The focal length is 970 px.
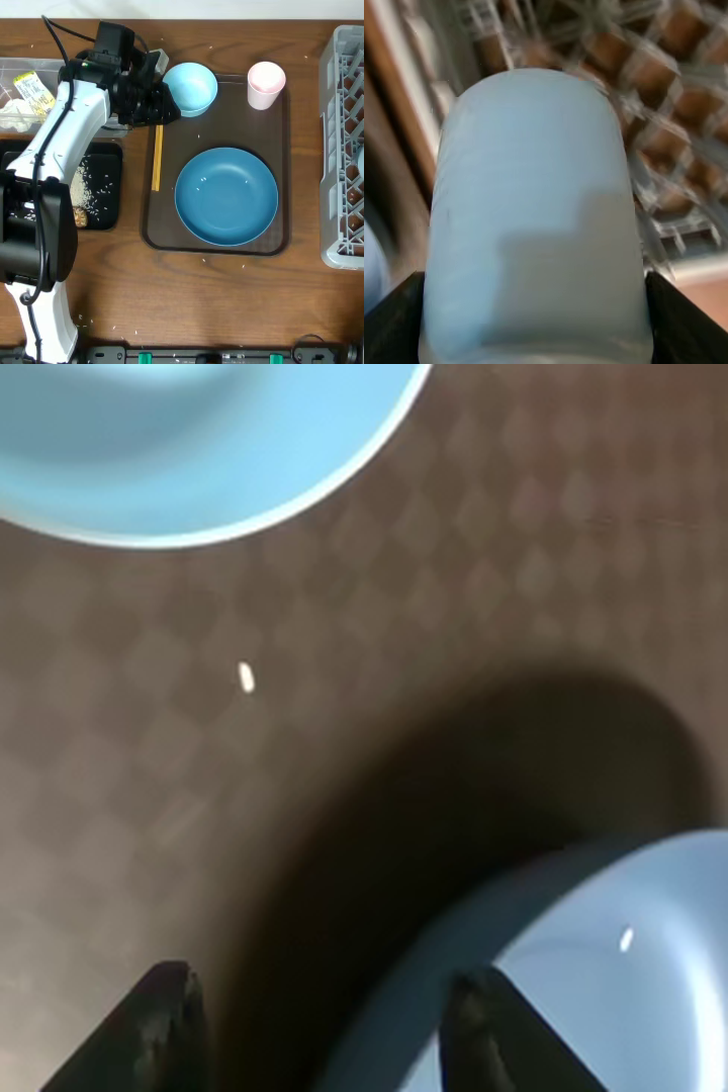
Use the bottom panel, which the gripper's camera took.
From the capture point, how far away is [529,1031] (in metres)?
0.078

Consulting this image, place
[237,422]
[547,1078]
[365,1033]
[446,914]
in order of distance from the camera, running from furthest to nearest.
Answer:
[446,914]
[365,1033]
[237,422]
[547,1078]

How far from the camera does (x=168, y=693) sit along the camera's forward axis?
20.0 cm

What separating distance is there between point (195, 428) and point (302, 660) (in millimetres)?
58

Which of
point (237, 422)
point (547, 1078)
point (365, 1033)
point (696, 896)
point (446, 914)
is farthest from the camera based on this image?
point (696, 896)

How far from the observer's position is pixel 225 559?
203 millimetres

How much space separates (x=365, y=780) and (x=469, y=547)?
6.3 centimetres

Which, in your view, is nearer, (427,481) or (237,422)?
(237,422)

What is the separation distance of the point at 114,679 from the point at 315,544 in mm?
54

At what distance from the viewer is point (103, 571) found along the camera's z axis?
18.9cm

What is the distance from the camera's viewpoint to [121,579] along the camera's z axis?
19.1cm

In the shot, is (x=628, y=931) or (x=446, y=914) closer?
(x=446, y=914)

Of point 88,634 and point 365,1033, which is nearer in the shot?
point 88,634

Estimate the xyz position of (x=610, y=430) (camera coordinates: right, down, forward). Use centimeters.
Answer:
(6.7, -8.1, 26.2)

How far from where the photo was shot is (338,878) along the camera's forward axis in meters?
0.231

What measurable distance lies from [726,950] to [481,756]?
0.100m

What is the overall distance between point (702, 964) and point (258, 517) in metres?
0.205

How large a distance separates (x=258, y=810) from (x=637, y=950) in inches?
5.16

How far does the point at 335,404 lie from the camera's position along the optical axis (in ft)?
0.575

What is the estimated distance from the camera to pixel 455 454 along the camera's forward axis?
234mm

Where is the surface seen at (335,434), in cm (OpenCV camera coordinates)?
(-0.5, -5.3, 17.1)

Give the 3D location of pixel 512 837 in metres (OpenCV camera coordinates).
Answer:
(0.039, 0.028, 0.261)

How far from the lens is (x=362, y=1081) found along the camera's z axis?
20.3cm
